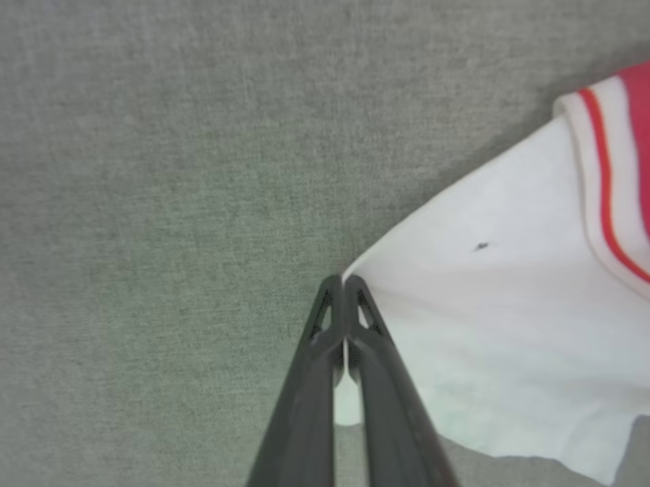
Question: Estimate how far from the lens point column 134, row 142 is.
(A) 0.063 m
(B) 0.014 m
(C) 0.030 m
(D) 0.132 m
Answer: D

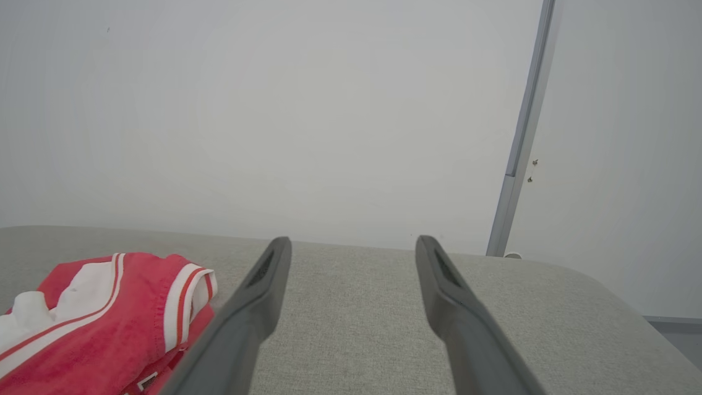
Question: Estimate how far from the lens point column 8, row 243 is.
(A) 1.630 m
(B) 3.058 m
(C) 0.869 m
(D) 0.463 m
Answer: D

